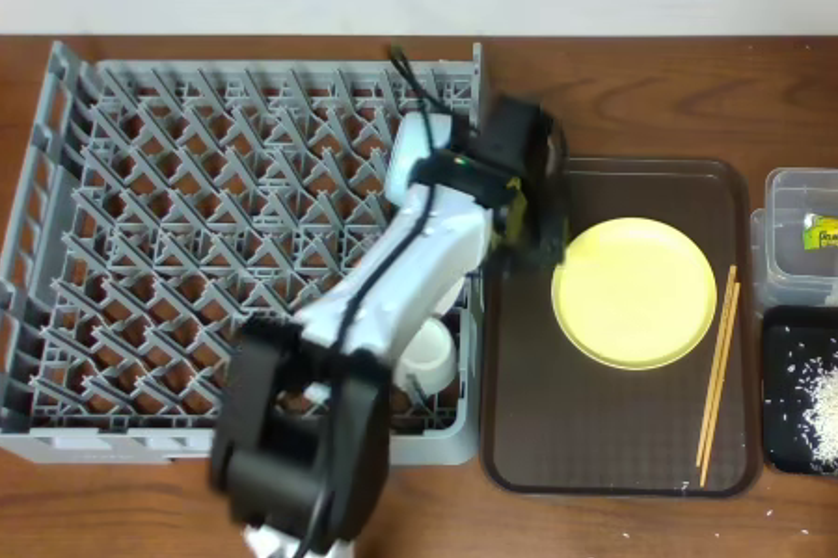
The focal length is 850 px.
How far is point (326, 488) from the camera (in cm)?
50.4
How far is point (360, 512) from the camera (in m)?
0.527
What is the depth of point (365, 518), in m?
0.544
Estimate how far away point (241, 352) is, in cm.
49.3
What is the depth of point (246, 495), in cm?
52.4
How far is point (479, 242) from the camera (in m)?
0.629
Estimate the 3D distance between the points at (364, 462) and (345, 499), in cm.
2.5
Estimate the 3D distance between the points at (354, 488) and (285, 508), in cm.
5.3
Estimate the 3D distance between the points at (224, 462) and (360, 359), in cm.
11.1
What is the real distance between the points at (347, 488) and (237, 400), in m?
0.083
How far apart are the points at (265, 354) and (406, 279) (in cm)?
10.6
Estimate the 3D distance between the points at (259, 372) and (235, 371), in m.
0.016
